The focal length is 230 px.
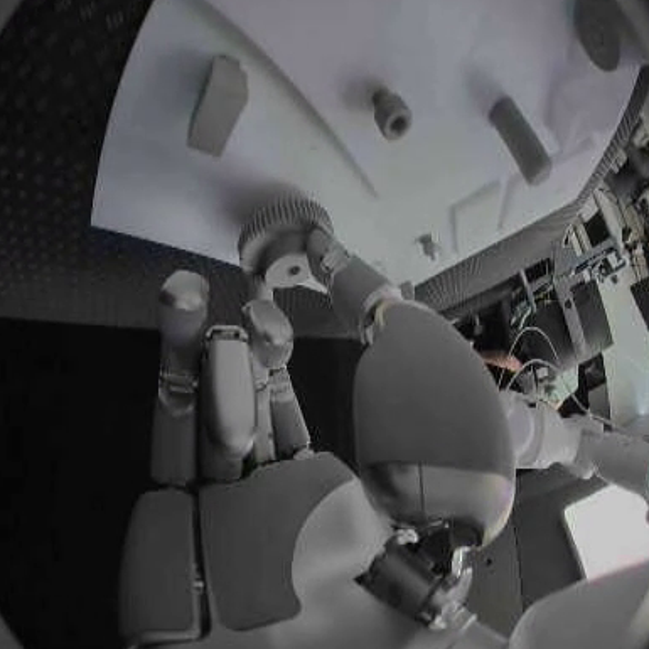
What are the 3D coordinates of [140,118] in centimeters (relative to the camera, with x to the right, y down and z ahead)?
(-7.3, -6.6, 5.8)

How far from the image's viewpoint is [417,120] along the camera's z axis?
8.7 cm

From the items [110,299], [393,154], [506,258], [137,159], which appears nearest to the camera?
[137,159]

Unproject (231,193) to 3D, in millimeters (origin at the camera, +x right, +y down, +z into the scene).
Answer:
(-51, -59, 113)

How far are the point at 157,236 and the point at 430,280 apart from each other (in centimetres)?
40.2

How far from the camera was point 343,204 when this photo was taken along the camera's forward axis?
0.490ft

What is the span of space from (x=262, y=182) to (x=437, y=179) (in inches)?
4.50

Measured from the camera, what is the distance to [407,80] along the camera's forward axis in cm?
6.8

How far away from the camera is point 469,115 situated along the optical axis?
0.279 feet

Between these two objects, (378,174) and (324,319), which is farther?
(324,319)

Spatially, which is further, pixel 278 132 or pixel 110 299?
pixel 110 299

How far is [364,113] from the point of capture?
0.264ft

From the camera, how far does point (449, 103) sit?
0.259ft

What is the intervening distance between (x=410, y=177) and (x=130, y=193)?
160 millimetres

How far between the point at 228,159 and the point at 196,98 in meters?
0.031

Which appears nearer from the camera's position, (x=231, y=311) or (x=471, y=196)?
(x=471, y=196)

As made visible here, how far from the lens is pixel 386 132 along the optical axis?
0.073m

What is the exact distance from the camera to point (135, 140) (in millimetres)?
64

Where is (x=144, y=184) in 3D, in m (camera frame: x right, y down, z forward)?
(-0.090, -0.057, 0.084)

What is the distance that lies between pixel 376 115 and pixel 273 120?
0.045 metres

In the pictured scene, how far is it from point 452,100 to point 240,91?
94mm

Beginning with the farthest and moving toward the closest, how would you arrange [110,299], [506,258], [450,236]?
1. [506,258]
2. [450,236]
3. [110,299]

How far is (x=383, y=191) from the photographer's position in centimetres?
12.9
